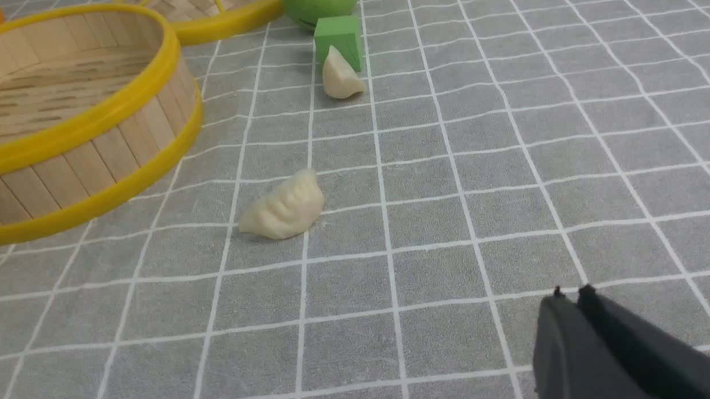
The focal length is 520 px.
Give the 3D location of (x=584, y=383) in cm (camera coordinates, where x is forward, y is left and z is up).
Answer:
(8.1, -3.6, -2.9)

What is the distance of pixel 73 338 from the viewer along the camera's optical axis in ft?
0.90

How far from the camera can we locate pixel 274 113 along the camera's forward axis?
16.26 inches

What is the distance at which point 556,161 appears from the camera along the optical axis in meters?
0.33

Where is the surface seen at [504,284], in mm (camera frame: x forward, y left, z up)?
(262, -77, -43)

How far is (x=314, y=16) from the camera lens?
0.48 meters

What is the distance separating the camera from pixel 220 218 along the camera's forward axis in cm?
33.0

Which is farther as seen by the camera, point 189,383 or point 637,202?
point 637,202

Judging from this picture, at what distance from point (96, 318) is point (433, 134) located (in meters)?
0.24

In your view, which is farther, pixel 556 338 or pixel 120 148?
pixel 120 148

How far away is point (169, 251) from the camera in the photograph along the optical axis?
313mm

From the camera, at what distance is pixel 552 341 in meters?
0.09

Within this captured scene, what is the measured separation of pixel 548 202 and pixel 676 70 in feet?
0.58

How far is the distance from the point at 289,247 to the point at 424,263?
80mm

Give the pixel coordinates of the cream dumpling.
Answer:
(283, 207)

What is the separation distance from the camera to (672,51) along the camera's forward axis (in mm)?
401

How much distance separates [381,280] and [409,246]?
0.03 m

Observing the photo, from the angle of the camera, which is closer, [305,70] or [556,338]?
[556,338]
